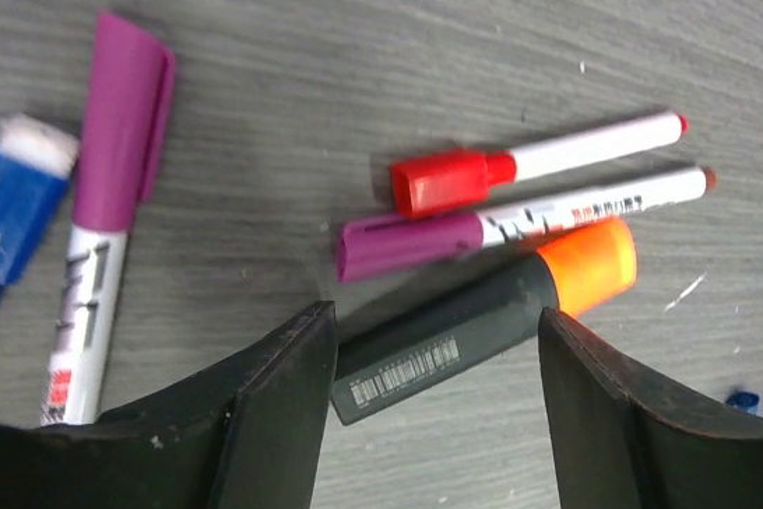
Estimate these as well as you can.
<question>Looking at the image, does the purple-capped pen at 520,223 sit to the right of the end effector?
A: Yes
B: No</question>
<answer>A</answer>
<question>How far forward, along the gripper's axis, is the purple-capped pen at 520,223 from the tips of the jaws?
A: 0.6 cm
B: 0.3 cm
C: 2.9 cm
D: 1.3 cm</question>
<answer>C</answer>
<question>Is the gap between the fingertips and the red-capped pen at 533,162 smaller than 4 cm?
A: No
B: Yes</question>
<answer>A</answer>
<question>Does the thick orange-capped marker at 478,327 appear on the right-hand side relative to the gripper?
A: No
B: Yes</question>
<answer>B</answer>
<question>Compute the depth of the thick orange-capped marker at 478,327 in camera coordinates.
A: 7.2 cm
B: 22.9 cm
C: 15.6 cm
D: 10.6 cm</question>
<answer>C</answer>
